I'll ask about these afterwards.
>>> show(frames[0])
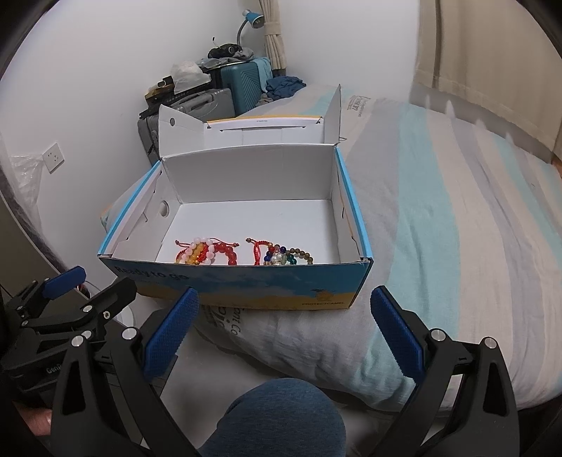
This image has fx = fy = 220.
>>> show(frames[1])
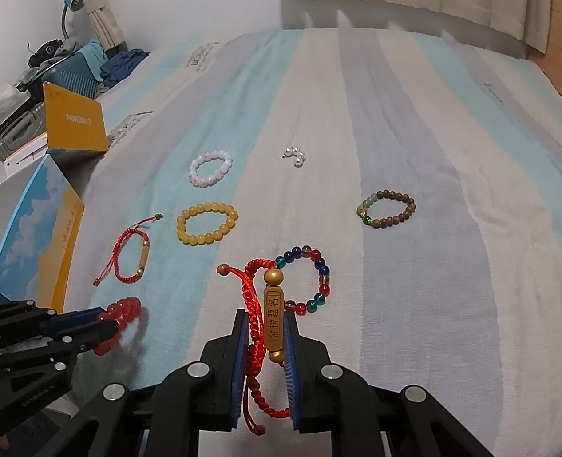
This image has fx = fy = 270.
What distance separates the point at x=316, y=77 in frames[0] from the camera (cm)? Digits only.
111.2
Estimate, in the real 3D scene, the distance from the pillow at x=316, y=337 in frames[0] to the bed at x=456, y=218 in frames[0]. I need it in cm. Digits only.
38.5
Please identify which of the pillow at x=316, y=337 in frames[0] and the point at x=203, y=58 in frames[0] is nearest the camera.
pillow at x=316, y=337 in frames[0]
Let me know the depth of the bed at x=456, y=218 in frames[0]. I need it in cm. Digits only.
36.5
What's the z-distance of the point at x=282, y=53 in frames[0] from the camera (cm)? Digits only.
100.2
